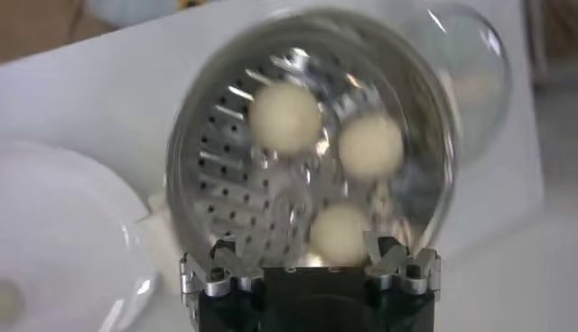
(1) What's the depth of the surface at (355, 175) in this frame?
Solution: Around 0.372 m.
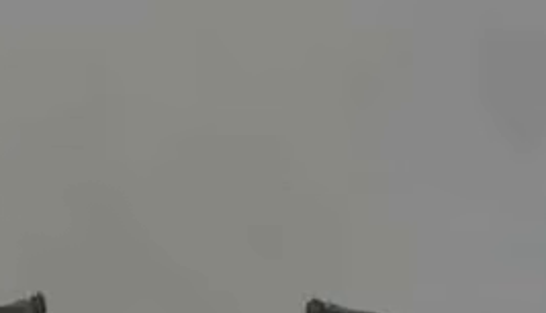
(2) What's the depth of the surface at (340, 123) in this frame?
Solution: Around 0.667 m.
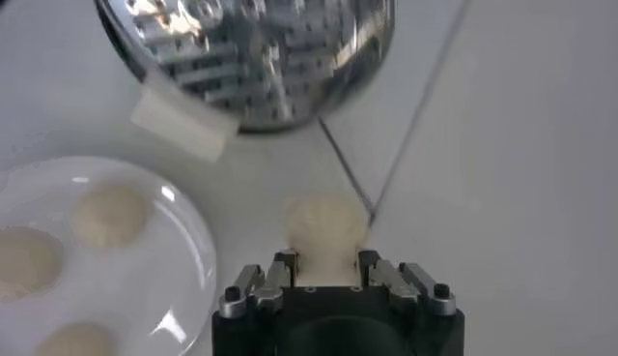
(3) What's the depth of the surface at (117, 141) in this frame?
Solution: Around 0.416 m.
